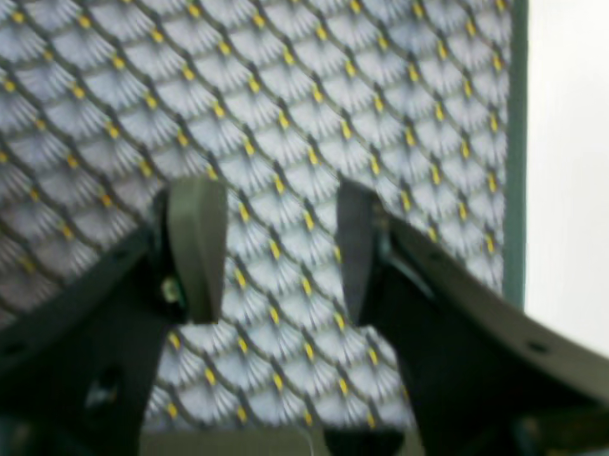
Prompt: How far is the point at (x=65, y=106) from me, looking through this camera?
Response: around 18.0cm

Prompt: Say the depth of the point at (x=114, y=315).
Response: around 6.8cm

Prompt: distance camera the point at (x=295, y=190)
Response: around 20.6cm

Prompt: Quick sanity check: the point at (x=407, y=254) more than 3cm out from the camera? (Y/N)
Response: Y

